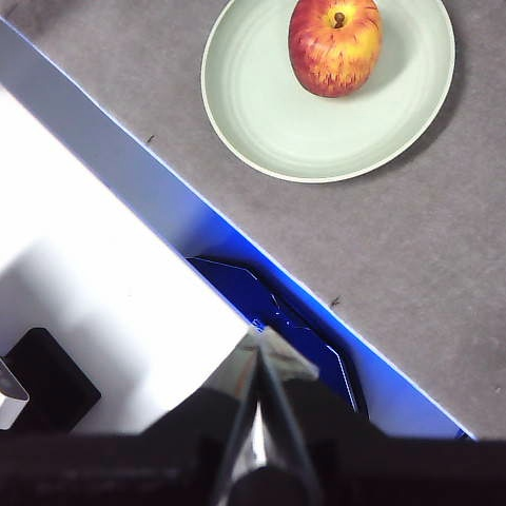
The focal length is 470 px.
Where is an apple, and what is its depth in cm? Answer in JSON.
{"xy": [335, 44], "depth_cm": 33.1}
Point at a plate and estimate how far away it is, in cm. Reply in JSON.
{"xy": [263, 117], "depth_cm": 40.6}
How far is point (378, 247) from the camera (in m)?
0.37
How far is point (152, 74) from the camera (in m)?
0.44
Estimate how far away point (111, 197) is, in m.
0.42
